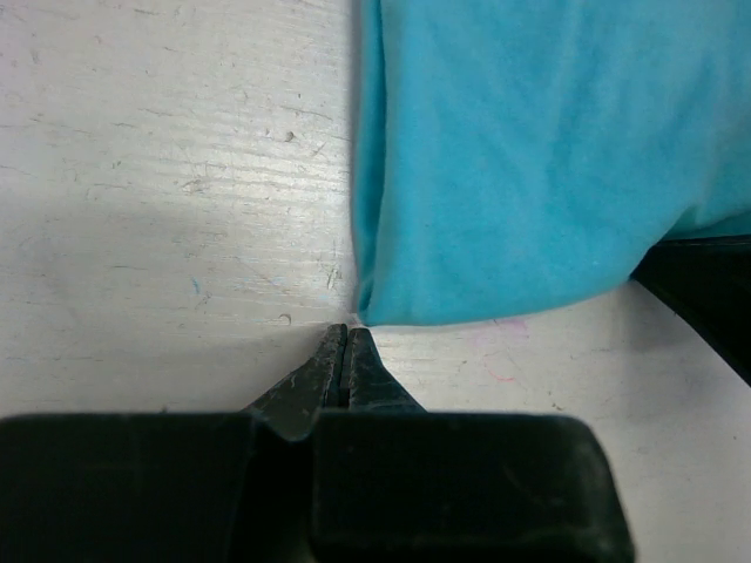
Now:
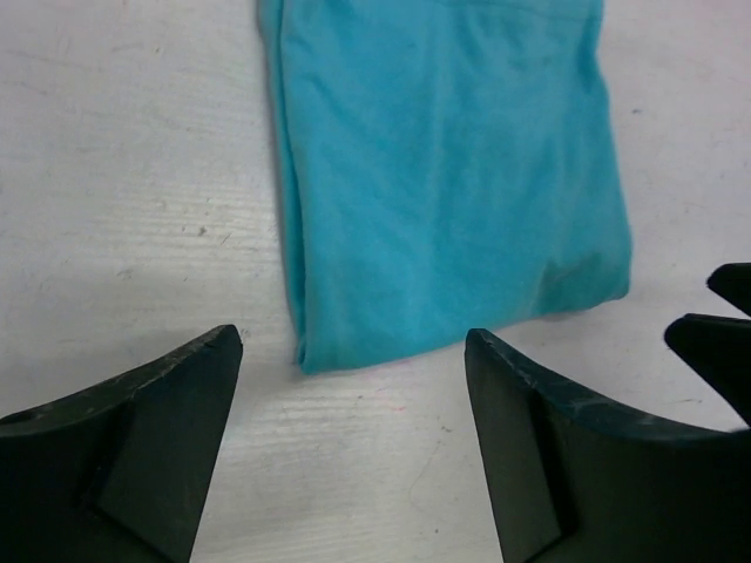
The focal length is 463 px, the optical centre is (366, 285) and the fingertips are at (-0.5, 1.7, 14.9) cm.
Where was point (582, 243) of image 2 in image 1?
[733, 193]
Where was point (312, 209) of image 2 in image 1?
[402, 103]
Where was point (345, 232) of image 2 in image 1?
[440, 140]
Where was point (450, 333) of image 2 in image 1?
[557, 293]
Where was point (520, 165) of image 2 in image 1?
[671, 82]
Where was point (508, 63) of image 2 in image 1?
out of view
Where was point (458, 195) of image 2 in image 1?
[586, 111]
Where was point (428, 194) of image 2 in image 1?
[549, 105]
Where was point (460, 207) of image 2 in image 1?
[588, 127]
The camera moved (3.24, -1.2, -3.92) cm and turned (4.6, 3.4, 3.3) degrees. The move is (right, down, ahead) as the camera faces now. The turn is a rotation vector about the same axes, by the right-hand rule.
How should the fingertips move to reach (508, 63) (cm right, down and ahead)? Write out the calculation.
In image 1: out of view, so can't triangulate
Depth ≈ 22.9 cm
Right of the camera = (x - centre x) × depth / focal length = (508 - 366) × 22.9 / 463 = 7.0 cm
Down from the camera = (y - centre y) × depth / focal length = (63 - 285) × 22.9 / 463 = -11.0 cm
From the fingertips = (right, down, depth) - fingertips = (7.0, -11.0, 22.9) - (-0.5, 1.7, 14.9) = (7.5, -12.7, 8.0) cm
If I closed now, would that point be between the fingertips? no
